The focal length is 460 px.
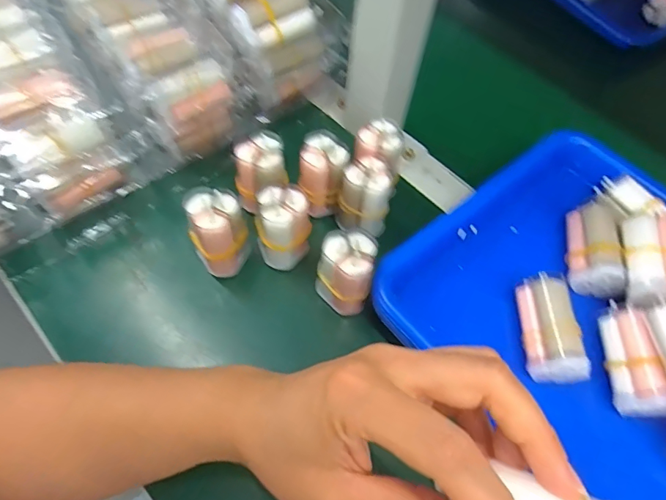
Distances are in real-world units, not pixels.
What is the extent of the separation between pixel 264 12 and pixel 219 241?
0.578 feet

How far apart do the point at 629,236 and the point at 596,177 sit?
7.0 centimetres

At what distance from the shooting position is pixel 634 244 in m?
0.313

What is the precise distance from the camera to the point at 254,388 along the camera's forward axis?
20.9cm

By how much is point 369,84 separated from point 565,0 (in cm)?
36.3

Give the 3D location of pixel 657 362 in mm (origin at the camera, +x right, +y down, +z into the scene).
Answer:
(197, 68, 277)

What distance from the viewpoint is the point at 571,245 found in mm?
341

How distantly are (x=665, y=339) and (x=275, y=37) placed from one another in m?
0.329

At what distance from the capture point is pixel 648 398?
0.274 metres

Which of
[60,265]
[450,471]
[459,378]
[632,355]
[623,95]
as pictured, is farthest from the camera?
[623,95]

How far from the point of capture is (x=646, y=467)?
286mm

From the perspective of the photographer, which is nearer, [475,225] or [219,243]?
[219,243]

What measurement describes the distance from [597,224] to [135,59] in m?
0.378

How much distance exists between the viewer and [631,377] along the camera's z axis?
0.286m

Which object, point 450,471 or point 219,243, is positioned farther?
point 219,243

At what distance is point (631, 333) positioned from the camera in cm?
29.2

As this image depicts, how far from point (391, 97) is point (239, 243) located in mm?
172

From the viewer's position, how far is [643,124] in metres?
0.646

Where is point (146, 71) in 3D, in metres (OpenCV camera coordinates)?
(-0.149, -0.142, 0.364)

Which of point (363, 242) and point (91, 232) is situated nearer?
point (363, 242)

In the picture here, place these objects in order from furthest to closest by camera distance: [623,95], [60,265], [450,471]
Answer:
[623,95] → [60,265] → [450,471]

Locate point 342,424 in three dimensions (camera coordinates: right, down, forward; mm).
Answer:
(3, 62, 163)

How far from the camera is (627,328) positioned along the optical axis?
0.295 meters
